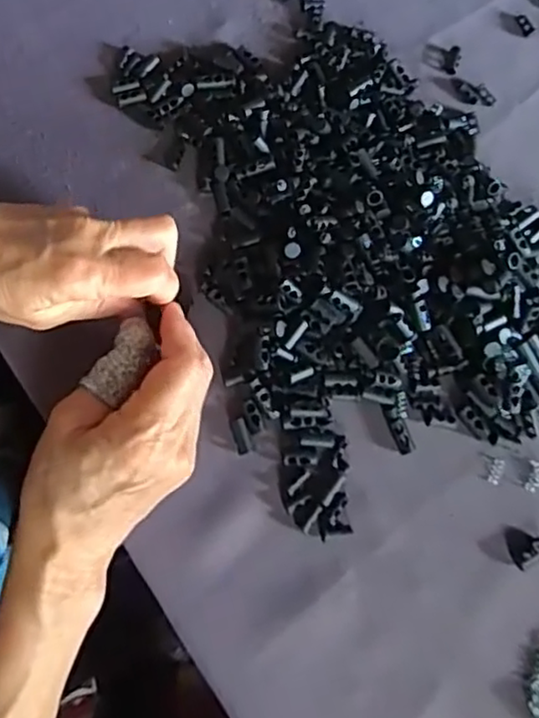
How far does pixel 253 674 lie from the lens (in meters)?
0.368

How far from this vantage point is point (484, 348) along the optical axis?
381 millimetres

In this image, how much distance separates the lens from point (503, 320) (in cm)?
38.3

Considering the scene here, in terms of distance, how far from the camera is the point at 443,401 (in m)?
0.390

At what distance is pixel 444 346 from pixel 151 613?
0.968 feet

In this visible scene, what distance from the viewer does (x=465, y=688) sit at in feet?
1.278

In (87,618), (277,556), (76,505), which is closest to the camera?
(76,505)

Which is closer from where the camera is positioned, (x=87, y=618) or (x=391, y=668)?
(x=87, y=618)

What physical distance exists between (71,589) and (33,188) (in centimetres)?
20.9

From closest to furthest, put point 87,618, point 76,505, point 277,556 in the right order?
point 76,505, point 87,618, point 277,556

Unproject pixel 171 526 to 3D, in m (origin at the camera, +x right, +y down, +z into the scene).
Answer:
(-0.054, 0.079, 0.373)

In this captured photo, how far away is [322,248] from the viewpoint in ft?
1.198

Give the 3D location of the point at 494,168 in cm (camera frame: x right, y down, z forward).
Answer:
(14.1, -12.3, 40.4)

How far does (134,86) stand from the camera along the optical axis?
36.8cm

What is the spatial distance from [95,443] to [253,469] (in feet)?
0.332

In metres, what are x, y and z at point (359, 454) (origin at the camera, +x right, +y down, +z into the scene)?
(0.046, 0.043, 0.384)

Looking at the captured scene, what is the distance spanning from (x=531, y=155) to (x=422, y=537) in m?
0.235

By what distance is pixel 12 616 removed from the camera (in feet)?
1.028

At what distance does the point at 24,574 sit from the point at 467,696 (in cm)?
22.5

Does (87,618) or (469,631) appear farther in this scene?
(469,631)

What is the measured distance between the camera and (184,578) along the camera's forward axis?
0.374 m

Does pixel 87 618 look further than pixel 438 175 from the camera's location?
No

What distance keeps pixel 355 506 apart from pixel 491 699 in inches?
4.14
